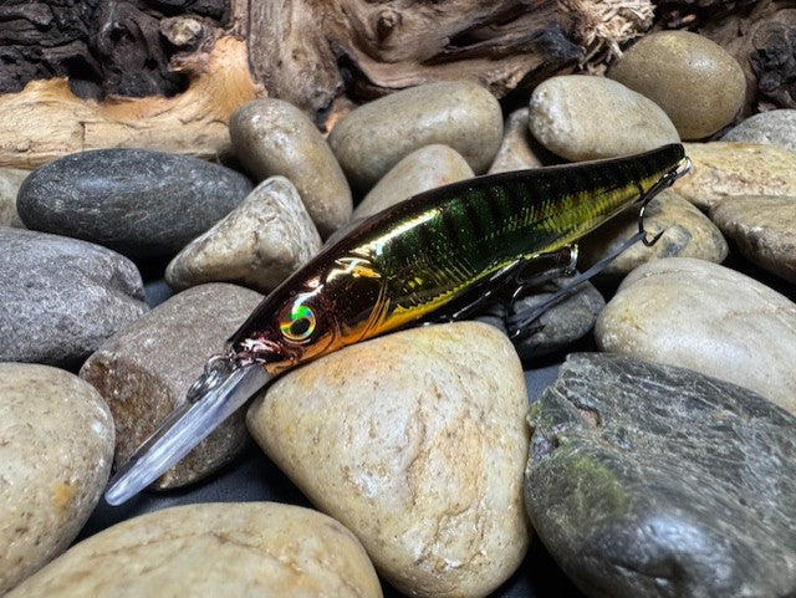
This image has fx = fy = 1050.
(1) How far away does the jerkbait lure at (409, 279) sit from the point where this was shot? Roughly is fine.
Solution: 7 inches
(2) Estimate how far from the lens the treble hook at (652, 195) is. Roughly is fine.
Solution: 9 inches
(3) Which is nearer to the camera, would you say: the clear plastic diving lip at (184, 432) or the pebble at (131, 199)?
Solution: the clear plastic diving lip
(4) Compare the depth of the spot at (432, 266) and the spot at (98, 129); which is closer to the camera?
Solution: the spot at (432, 266)
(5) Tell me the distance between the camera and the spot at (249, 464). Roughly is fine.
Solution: 8 inches
